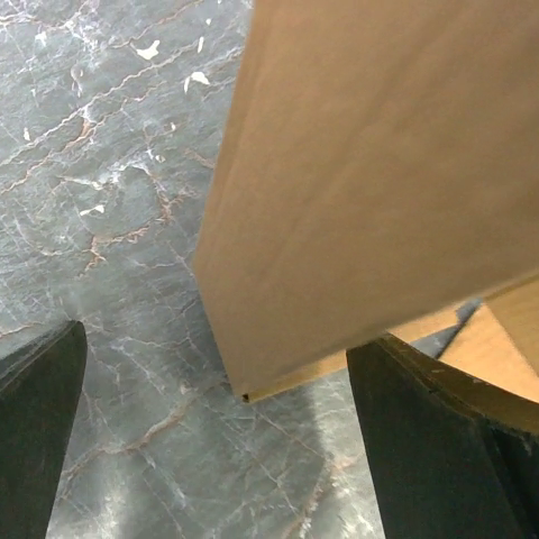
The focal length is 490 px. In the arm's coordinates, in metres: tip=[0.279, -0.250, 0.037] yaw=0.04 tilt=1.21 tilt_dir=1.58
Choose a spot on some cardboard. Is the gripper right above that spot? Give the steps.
Cardboard: pixel (519, 140)
Spot straight below the gripper: (211, 341)
Offset right in the image ≈ 0.020 m
Offset up in the image ≈ -0.004 m
Image right, in the arm's axes = (cos(yaw), sin(yaw)) = (cos(0.04), sin(0.04)) = (0.999, 0.040)
Image up, in the arm's axes = (-sin(yaw), cos(yaw)) = (-0.040, 0.999)
Move = offset right × image right + offset up × image up = 0.020 × (0.999, 0.040) + (-0.004) × (-0.040, 0.999) = (0.020, -0.003) m
Target = tip + move = (0.279, -0.250) + (0.020, -0.003) = (0.299, -0.253) m
Distance to move = √(0.020² + (-0.003)²) = 0.02022 m
Lined up (within 0.02 m)? 0.02022 ≥ 0.02, so no
